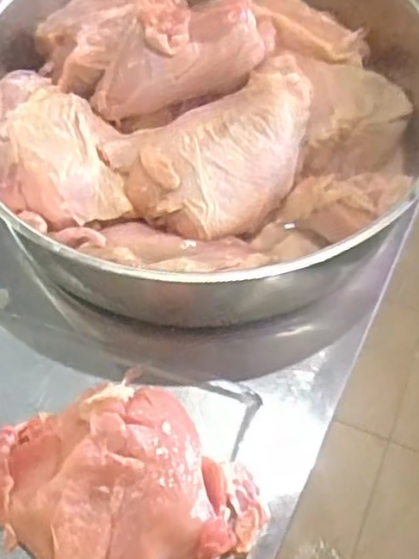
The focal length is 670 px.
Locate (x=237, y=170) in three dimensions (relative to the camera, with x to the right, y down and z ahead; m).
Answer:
(0.020, -0.079, 0.492)

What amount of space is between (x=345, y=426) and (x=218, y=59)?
0.873 m

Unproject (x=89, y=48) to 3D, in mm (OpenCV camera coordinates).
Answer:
(-96, -184, 545)

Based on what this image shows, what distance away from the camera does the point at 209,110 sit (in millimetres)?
533

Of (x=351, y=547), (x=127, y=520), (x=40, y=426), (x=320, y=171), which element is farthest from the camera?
(x=351, y=547)

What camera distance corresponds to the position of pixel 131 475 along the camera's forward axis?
409 millimetres

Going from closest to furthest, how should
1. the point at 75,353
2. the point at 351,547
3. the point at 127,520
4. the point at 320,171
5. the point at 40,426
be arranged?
the point at 127,520, the point at 40,426, the point at 75,353, the point at 320,171, the point at 351,547

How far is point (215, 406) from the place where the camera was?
47.0 centimetres

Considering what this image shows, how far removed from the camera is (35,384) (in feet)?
1.565

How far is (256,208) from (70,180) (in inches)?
5.52

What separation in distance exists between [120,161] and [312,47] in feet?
0.600

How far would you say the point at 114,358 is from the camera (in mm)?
488

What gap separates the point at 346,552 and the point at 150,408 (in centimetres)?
86.3

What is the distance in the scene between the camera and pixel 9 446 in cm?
42.8

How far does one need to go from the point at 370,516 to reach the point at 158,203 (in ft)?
2.936

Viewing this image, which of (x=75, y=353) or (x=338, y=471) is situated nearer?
(x=75, y=353)

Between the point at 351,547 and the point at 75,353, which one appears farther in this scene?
the point at 351,547

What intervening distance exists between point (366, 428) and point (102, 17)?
951 millimetres

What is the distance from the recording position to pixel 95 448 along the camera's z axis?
1.360ft

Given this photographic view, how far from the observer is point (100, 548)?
15.74 inches

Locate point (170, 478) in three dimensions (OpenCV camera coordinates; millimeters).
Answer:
(-24, 124, 410)

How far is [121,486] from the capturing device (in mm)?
413

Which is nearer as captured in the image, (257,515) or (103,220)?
(257,515)
